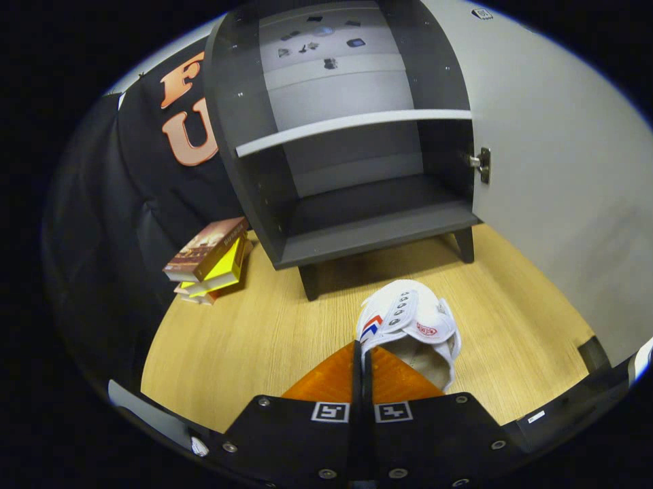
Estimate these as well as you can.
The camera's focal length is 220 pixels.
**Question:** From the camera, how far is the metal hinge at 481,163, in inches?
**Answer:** Maybe 10 in.

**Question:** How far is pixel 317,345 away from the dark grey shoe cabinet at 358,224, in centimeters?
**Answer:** About 26 cm, straight-line.

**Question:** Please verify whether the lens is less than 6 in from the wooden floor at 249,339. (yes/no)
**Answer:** no

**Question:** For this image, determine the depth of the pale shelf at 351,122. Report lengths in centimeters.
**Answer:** 23 cm.

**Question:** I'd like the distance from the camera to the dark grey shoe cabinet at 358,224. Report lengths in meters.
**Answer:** Estimated at 0.42 m.

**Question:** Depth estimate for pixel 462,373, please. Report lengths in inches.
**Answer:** It's about 9 in away.

